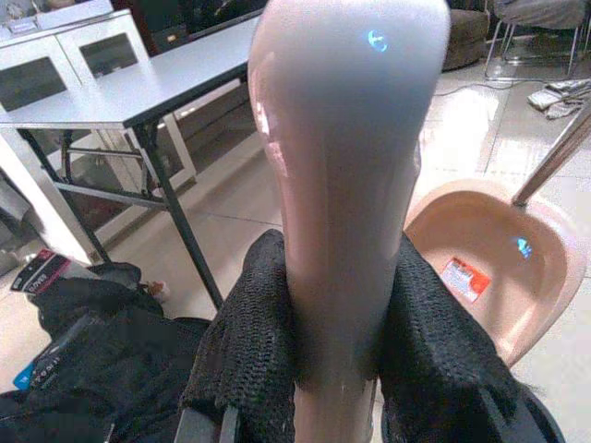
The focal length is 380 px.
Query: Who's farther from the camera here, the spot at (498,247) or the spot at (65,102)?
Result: spot at (65,102)
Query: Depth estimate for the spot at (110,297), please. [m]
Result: 0.948
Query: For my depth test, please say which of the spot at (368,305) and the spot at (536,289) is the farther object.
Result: spot at (536,289)
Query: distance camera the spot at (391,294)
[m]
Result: 0.068
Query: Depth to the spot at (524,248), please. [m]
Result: 0.528
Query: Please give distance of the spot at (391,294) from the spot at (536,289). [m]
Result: 0.560
